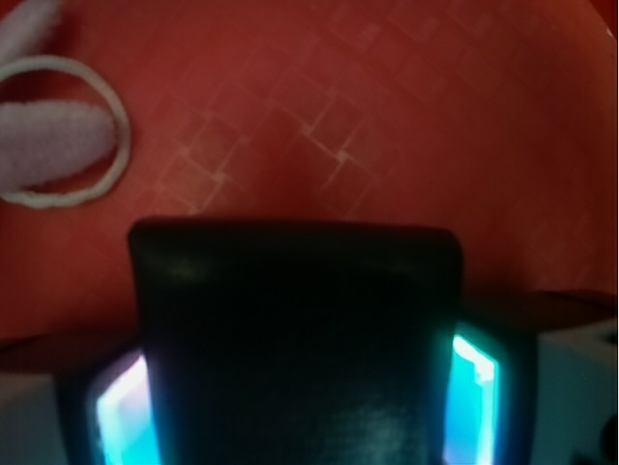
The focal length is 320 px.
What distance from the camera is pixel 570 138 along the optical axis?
68 mm

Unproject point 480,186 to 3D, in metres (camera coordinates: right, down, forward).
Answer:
(0.041, -0.011, 0.069)

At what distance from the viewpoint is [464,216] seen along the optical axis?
0.230ft

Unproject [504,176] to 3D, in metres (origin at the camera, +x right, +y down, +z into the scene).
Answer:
(0.047, -0.014, 0.069)

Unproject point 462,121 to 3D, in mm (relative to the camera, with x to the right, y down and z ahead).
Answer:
(37, -25, 67)

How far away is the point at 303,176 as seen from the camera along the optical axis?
0.221ft

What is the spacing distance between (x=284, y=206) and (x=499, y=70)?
56mm

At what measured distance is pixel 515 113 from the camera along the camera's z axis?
0.067m

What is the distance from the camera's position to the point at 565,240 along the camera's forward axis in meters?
0.072

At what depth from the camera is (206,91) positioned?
64 mm

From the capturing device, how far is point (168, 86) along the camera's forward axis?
0.063 metres

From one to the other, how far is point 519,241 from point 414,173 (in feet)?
0.100

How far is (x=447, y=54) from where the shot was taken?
0.065 metres

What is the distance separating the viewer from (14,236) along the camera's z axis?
6.6 cm

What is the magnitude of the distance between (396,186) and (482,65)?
0.106ft

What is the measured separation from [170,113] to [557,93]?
86 millimetres

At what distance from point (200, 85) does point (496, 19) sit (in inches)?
2.59
